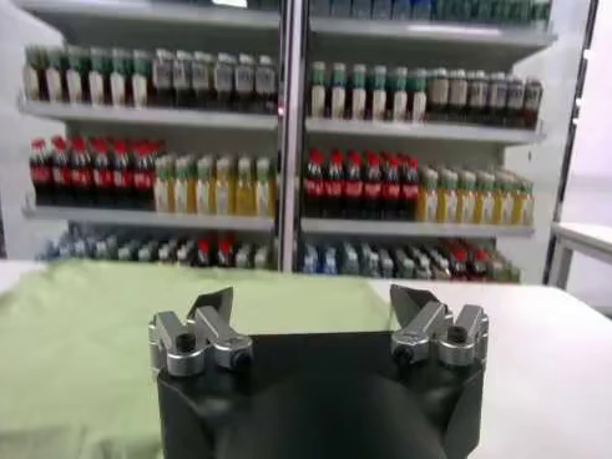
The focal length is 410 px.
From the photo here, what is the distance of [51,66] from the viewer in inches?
36.86

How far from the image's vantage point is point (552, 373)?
372 millimetres

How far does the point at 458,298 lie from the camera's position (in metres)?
0.51

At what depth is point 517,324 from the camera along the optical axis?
17.96 inches

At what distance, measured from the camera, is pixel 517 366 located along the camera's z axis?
1.244 feet

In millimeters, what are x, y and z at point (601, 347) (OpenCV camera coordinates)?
(313, 125, 421)

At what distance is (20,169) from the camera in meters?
1.55

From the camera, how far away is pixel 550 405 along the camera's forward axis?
0.33m

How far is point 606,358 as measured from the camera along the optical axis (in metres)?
0.40

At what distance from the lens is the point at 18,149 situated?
1.53 m
